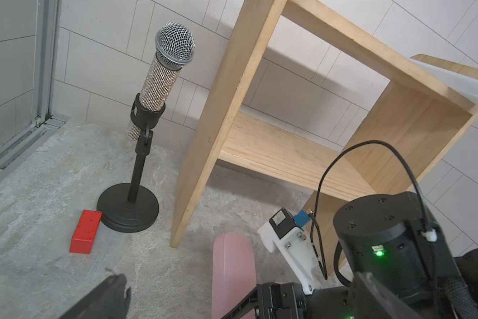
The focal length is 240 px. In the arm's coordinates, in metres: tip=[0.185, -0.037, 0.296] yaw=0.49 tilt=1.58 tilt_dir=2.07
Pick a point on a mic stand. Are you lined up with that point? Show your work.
Mic stand: pixel (127, 203)
Going straight down, the gripper lands: below the image
Offset right in the image ≈ -0.109 m
Offset up in the image ≈ 0.295 m
Image right, in the arm's axes = (cos(yaw), sin(yaw)) = (cos(0.49), sin(0.49)) = (0.882, 0.471)
Image up, in the arm's axes = (-sin(yaw), cos(yaw)) = (-0.471, 0.882)
Move = offset right · image right + offset up · image up = -0.109 · (0.882, 0.471) + 0.295 · (-0.471, 0.882) = (-0.235, 0.209) m
Target = tip + move = (0.185, -0.037) + (-0.235, 0.209) = (-0.050, 0.172) m
Distance to move = √((-0.235)² + 0.209²) = 0.314 m
Lined up (within 0.02 m)? 0.314 ≥ 0.02, so no
